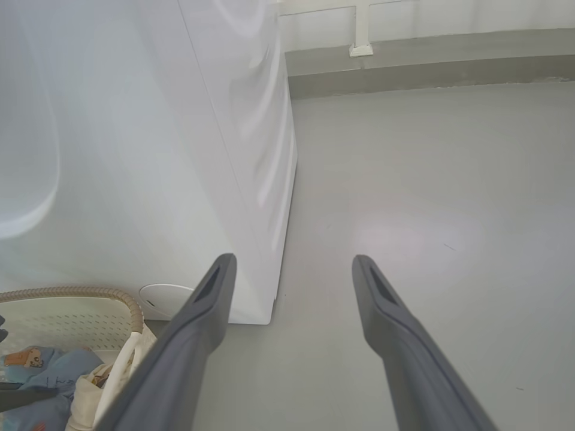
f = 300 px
**Question:** Tell me how far into the scene the point at (521, 134) sits, measured from the camera.
**Answer:** 26.6 in.

**Question:** If I'm looking through this camera, how far away is the point at (124, 274)?
**Answer:** 13.3 in.

**Question:** Which one is less deep in the scene, the point at (456, 130) or the point at (118, 316)?
**Answer:** The point at (118, 316).

